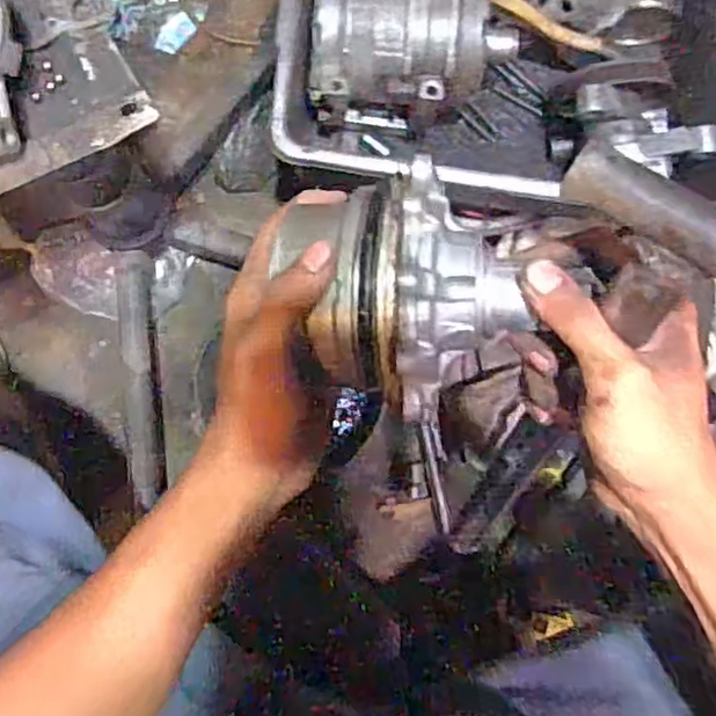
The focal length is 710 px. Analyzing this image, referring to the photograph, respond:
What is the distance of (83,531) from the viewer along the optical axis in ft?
1.502

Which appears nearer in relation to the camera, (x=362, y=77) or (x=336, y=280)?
(x=336, y=280)

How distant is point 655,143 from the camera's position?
23.62 inches

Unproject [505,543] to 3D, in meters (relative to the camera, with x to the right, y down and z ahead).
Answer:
(0.092, 0.116, 0.494)

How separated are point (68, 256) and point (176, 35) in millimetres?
297

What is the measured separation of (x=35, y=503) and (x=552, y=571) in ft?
1.055

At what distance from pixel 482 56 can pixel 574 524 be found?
0.357 meters

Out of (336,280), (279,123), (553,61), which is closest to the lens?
(336,280)

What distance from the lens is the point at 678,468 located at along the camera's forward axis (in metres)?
0.327

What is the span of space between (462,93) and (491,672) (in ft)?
1.391

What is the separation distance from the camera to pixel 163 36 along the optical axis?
0.794m

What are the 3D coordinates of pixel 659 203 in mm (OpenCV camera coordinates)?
(112, -60, 273)

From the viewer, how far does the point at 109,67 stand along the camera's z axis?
0.397 meters

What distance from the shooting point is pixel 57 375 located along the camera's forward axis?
767 millimetres

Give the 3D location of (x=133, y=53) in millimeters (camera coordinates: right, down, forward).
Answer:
(-268, -362, 785)

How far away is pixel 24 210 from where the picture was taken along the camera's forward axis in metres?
0.732

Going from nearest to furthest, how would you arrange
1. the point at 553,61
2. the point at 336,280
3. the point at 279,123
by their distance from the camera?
the point at 336,280, the point at 279,123, the point at 553,61

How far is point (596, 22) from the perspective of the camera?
0.635m

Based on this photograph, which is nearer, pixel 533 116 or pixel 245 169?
pixel 533 116

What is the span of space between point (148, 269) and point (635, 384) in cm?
60.0

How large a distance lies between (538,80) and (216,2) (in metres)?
0.407

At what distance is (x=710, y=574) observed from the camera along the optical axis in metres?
0.335

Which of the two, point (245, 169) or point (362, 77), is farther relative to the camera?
point (245, 169)
